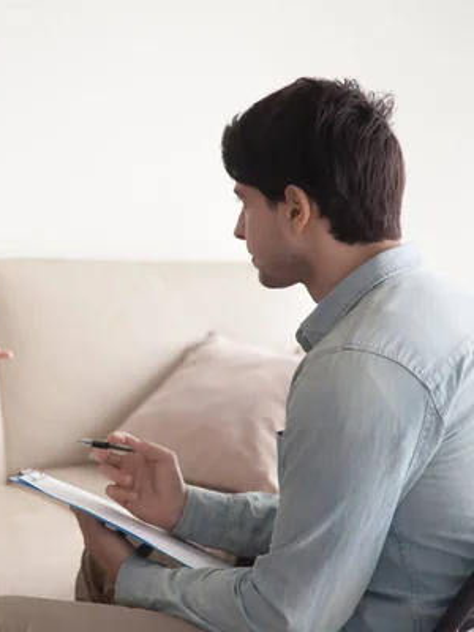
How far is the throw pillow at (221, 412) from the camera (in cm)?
380.2
